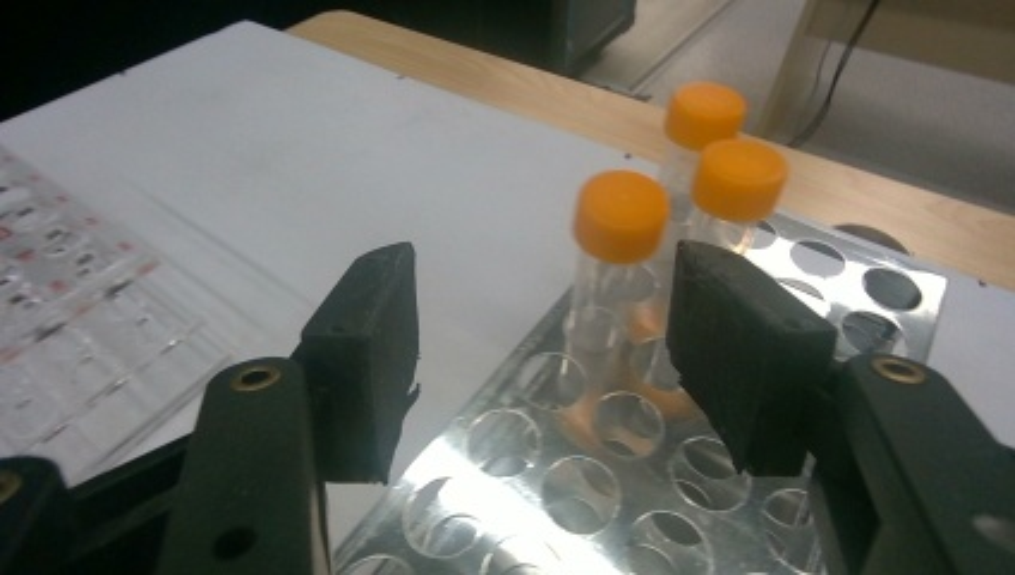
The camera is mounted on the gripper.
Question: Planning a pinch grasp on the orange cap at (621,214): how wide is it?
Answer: 0.020 meters.

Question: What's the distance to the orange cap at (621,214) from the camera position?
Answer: 0.115 meters.

